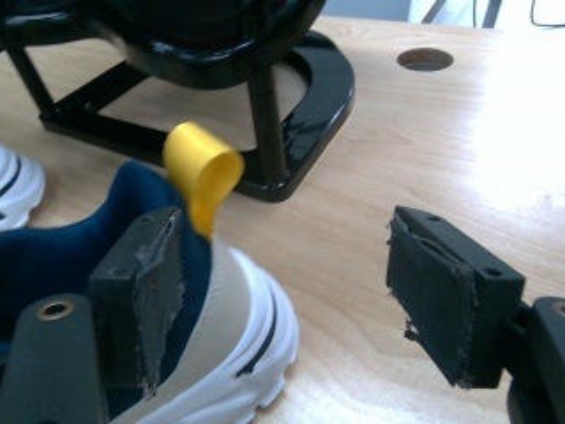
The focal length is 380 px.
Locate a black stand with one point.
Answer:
[302, 98]

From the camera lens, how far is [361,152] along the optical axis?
0.933ft

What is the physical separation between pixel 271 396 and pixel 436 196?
0.159 m

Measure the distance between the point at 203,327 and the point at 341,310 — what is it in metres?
0.091

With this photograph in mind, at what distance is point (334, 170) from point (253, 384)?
6.39 inches

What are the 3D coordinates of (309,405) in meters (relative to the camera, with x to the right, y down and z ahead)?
(0.012, 0.083, 0.166)

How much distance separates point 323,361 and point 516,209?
0.149 metres

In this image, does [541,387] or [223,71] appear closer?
[541,387]

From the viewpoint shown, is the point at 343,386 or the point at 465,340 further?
the point at 343,386

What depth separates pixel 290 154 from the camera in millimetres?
270

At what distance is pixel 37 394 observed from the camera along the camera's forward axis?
1.82 inches

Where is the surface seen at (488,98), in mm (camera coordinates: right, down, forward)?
(163, -91, 318)

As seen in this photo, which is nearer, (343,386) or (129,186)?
(129,186)

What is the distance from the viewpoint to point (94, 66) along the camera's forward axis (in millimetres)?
445

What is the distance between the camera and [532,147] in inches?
10.74

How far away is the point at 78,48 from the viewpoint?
0.490m

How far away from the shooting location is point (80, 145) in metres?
0.325

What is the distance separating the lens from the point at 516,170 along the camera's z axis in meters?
0.259
